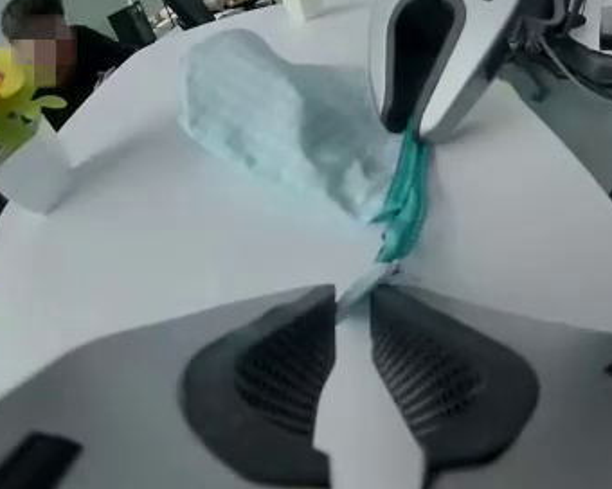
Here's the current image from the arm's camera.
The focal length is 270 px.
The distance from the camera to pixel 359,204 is 146 mm.
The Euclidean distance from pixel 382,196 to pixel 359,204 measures 14 mm.
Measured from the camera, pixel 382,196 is 143 mm away.
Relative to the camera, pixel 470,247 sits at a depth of 120 mm.
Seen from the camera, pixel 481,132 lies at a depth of 148 mm.
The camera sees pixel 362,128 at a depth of 160 mm.
